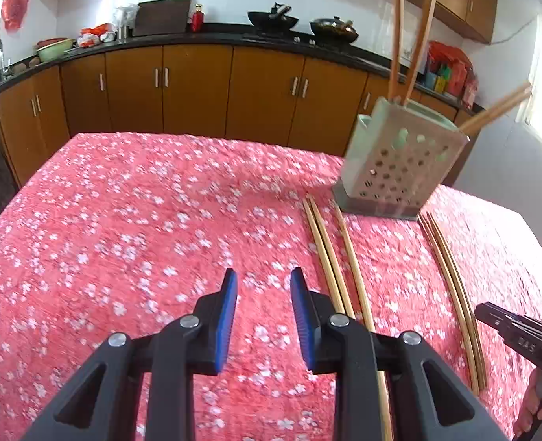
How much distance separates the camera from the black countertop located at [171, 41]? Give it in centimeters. 93.6 centimeters
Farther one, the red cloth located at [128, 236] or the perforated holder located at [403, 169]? the perforated holder
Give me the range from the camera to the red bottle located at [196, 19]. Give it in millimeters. 1190 millimeters
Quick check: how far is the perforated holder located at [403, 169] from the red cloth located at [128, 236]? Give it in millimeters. 303 millimeters
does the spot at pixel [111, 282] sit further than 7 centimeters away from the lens yep
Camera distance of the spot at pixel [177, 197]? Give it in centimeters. 25.8 centimeters
